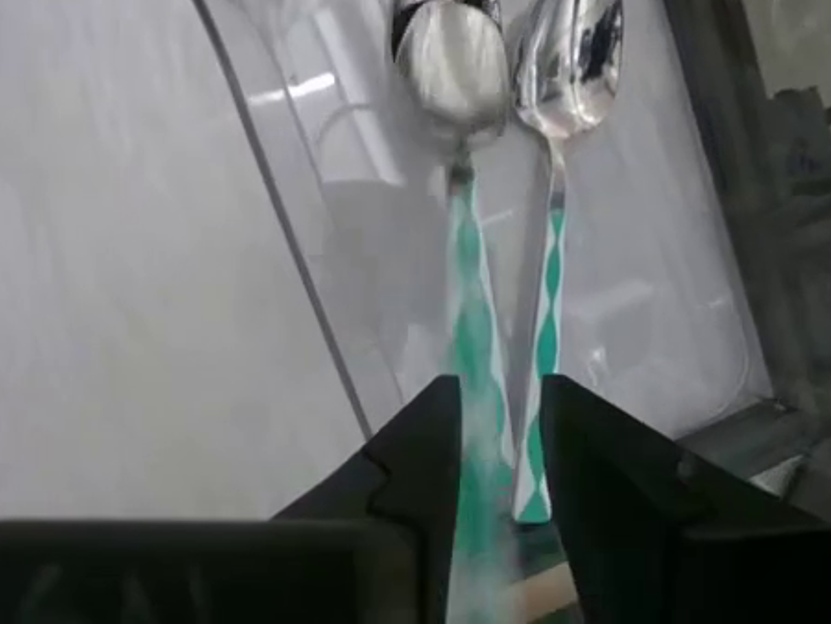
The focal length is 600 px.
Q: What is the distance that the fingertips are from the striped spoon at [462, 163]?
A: The striped spoon at [462, 163] sits 12.9 centimeters from the gripper's fingertips.
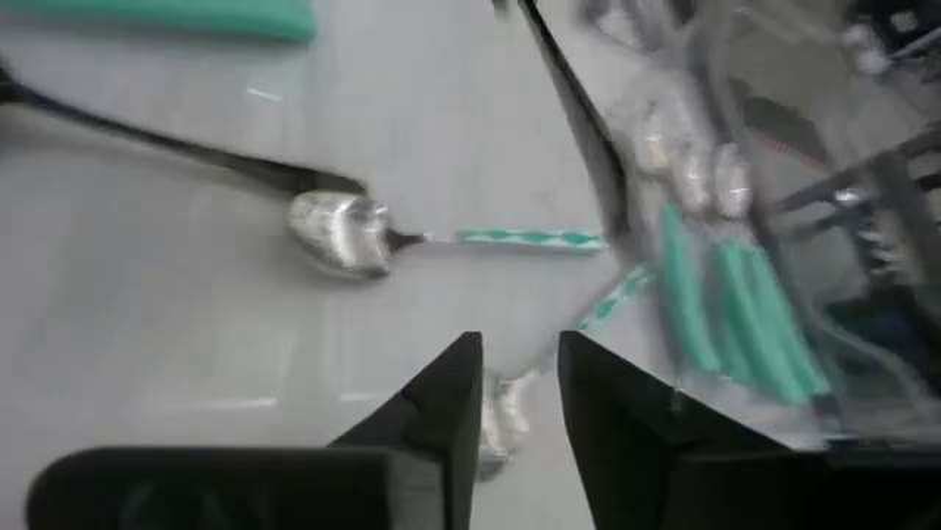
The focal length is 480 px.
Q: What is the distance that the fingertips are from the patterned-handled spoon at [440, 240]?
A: The patterned-handled spoon at [440, 240] sits 11.5 centimeters from the gripper's fingertips.
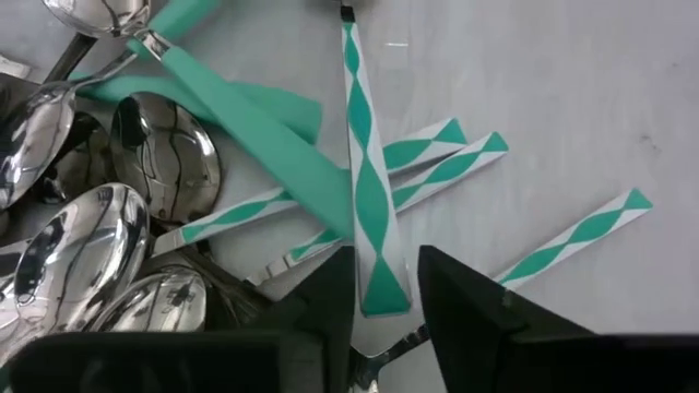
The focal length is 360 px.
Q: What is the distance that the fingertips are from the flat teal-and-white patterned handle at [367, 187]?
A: The flat teal-and-white patterned handle at [367, 187] sits 2.3 centimeters from the gripper's fingertips.
